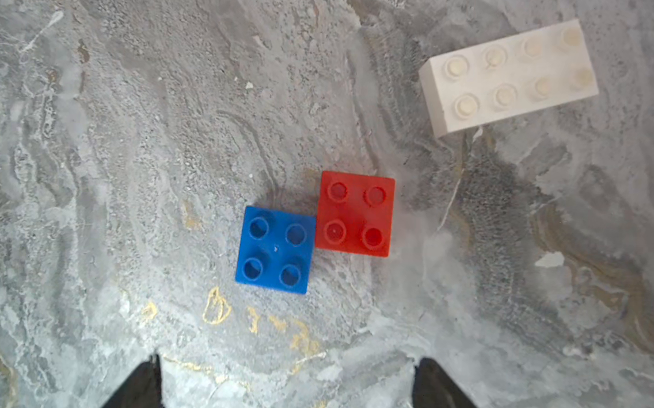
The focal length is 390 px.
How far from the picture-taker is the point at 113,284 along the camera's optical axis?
0.606 ft

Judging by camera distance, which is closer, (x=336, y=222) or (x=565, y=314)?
(x=336, y=222)

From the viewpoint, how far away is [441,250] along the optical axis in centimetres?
18.9

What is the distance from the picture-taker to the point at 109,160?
18.3 centimetres

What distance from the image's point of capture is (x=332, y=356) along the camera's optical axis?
0.19 meters

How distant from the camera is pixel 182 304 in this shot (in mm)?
186

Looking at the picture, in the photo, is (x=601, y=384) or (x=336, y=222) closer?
(x=336, y=222)

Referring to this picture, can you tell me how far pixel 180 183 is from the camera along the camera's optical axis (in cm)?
18.4

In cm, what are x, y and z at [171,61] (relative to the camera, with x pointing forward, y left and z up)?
(18.2, 7.8, 6.7)

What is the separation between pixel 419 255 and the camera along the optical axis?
0.19 meters

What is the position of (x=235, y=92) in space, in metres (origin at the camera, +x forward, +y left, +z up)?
(0.184, 0.046, 0.052)

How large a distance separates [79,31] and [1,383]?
0.17 metres

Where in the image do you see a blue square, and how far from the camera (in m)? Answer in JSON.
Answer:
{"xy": [274, 250], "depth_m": 0.168}

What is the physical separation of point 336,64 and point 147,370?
5.72 inches

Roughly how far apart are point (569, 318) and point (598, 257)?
0.03m

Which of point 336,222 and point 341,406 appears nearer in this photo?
point 336,222

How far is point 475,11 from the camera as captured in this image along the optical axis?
0.19 m

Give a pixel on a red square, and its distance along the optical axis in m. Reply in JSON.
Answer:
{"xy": [355, 212], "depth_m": 0.169}

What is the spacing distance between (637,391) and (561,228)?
73mm
